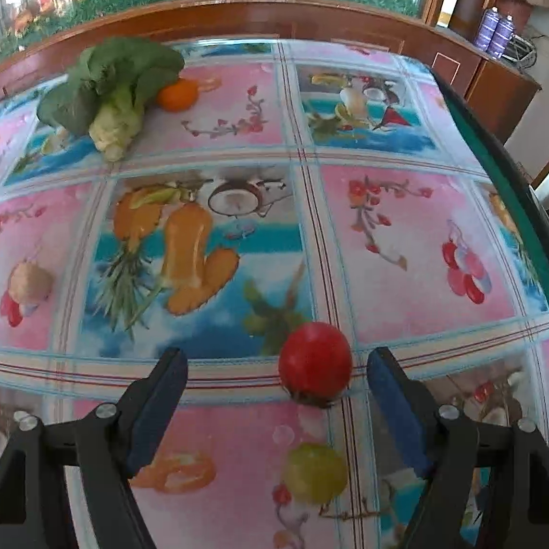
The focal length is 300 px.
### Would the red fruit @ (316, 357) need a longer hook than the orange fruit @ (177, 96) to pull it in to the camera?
no

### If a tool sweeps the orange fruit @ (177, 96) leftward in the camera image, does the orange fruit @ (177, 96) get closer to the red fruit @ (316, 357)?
no

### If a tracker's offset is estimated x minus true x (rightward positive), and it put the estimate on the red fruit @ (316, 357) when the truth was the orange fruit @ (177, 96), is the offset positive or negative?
positive

